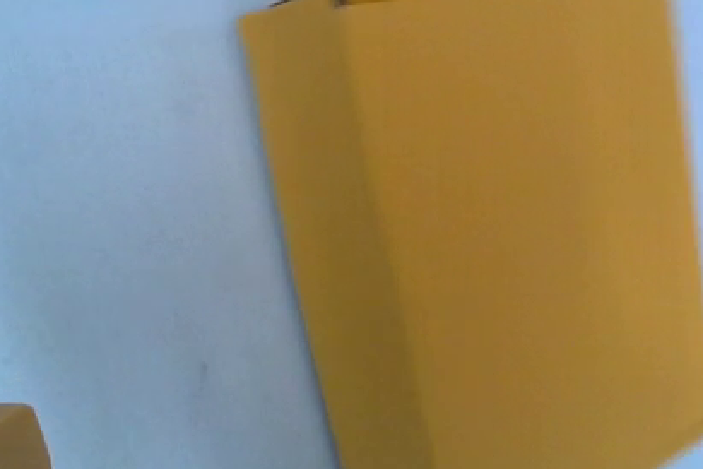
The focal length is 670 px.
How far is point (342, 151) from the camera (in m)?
0.142
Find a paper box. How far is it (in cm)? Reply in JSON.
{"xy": [472, 118], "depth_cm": 14.5}
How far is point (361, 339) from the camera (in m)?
0.158
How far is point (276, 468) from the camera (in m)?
0.179
